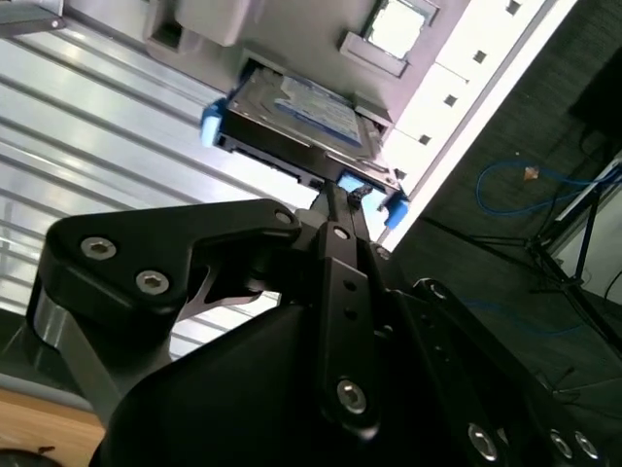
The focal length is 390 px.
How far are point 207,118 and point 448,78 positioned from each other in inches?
9.10

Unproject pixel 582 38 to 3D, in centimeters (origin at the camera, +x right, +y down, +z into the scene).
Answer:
(73.1, -51.7, 102.1)

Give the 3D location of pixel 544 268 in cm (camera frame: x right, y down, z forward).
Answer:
(72.7, 11.4, 118.1)

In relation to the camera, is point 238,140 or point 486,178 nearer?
point 238,140

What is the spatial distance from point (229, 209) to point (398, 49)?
0.249 metres

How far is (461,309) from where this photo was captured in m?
0.115

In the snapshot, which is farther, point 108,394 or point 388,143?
point 388,143

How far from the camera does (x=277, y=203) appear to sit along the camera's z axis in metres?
0.120

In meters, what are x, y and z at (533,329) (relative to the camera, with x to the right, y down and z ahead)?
(0.922, 0.404, 1.574)

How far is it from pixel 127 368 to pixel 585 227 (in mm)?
1417

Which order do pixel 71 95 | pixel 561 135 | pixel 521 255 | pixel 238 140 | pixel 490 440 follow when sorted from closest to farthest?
pixel 490 440 < pixel 238 140 < pixel 71 95 < pixel 561 135 < pixel 521 255

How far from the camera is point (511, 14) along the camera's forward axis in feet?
0.975

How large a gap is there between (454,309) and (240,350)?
0.069 m

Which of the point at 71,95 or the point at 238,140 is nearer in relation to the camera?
the point at 238,140

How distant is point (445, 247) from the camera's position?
1382 mm

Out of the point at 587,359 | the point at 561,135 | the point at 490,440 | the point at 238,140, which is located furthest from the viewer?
the point at 587,359

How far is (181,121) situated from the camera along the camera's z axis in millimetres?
348

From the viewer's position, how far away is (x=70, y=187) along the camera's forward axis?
387mm

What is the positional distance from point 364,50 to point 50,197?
13.46 inches

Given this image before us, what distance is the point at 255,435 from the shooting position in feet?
0.191

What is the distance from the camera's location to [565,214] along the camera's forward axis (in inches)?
41.93

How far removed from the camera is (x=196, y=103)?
340 mm

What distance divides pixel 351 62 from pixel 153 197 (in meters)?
0.234
